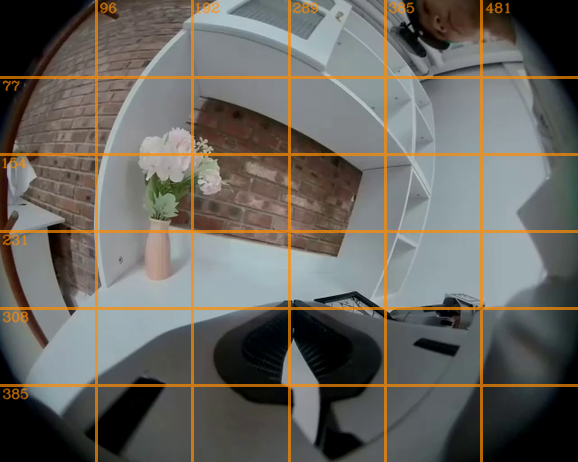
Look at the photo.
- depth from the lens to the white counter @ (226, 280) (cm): 32.1
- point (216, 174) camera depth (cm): 19.5
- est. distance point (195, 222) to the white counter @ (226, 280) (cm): 24.4
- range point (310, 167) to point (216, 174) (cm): 43.0
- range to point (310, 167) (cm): 53.0
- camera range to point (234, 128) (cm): 38.9
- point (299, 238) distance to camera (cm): 59.0
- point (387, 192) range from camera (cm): 41.9
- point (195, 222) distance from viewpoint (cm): 41.6
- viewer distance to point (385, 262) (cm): 38.6
